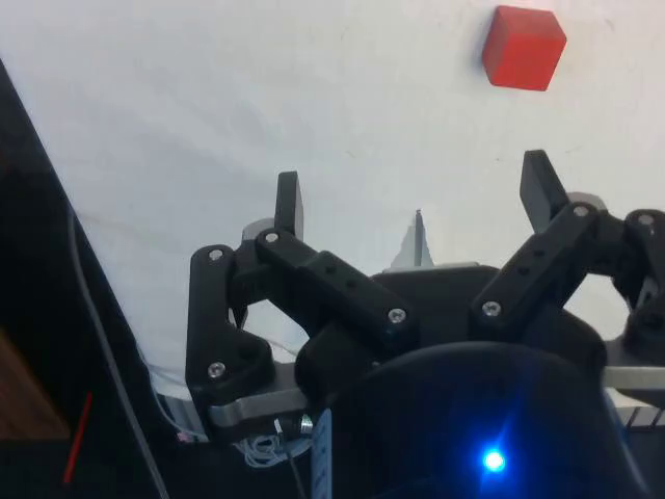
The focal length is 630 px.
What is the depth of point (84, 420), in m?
1.14
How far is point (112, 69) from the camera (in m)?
0.58
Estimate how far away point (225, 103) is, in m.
0.60
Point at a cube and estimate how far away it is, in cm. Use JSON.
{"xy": [522, 47], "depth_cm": 50.7}
